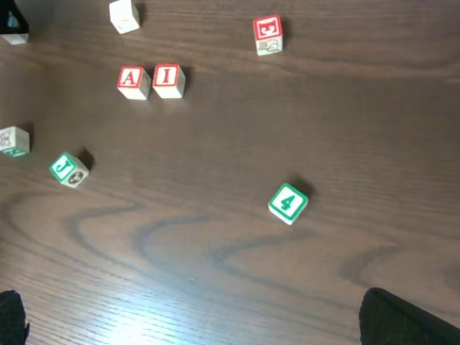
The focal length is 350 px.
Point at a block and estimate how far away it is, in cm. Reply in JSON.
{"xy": [289, 202], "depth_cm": 34.6}
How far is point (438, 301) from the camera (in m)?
0.320
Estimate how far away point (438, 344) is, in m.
0.066
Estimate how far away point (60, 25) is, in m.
0.520
